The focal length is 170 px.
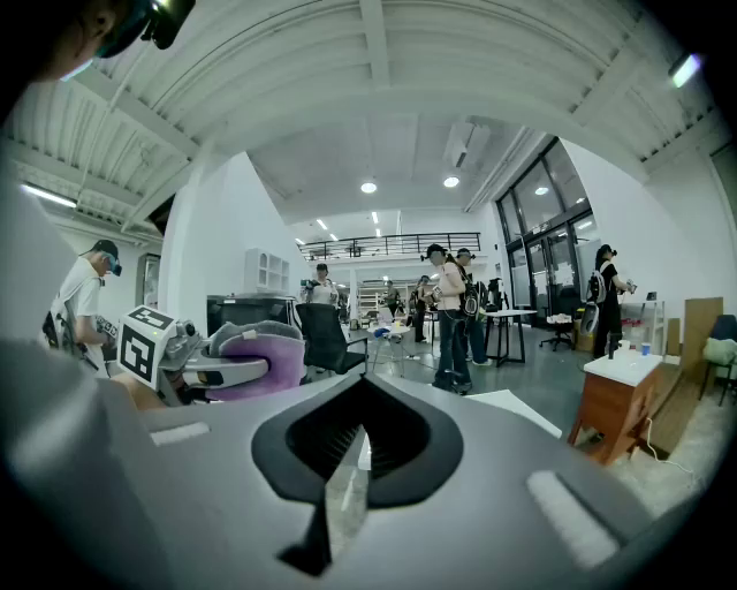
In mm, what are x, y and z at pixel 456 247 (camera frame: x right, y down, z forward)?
(3699, -1704, 6393)

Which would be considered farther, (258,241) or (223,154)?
(258,241)

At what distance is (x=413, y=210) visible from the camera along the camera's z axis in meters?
6.867

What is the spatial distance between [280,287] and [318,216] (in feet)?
15.211

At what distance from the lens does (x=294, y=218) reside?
6775 millimetres

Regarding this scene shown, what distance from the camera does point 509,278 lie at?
15.991 ft

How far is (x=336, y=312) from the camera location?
1384 mm

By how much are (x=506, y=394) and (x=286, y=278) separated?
3696 millimetres

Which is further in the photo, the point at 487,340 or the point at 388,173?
the point at 388,173

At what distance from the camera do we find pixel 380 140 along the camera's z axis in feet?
13.890

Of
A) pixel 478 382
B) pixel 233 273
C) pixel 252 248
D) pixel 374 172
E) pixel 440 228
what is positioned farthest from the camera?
pixel 440 228

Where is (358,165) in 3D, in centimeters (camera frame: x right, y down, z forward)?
(-17.8, -424.4, 521.7)

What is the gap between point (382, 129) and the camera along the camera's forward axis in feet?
12.635

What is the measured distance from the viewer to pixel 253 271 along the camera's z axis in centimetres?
260.2

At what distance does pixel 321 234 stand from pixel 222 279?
19.321ft

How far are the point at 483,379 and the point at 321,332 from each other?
194.2 centimetres

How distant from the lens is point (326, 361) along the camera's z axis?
58.11 inches

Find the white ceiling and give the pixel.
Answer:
[381,80]
